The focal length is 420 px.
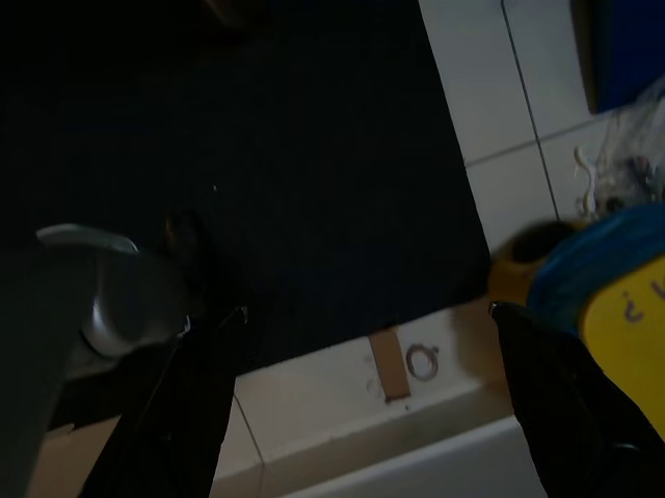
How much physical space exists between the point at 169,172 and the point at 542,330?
626mm

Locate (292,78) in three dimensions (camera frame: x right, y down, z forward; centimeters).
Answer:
(-6.0, -24.6, 62.3)

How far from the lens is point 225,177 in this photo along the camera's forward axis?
0.633 metres

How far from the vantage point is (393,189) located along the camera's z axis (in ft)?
2.154

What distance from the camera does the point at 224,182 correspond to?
0.634 meters

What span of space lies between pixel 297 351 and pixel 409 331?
0.184 meters

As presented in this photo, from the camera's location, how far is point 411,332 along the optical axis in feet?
2.245

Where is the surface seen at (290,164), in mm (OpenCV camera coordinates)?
(-64, -121, 638)

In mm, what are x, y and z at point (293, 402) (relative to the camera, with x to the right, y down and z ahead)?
(-64, 256, 681)

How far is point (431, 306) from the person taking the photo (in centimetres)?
68.1

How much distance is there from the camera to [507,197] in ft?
2.194

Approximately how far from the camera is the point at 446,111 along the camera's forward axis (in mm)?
650

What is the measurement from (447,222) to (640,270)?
30.2 centimetres

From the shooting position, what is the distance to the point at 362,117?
2.098ft

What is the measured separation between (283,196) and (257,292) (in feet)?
0.503

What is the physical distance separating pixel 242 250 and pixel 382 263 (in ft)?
0.720

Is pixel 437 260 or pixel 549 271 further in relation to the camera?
pixel 437 260

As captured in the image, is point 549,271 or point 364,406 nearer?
point 549,271

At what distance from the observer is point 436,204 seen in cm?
66.7

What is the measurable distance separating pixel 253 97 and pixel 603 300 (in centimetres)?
51.4
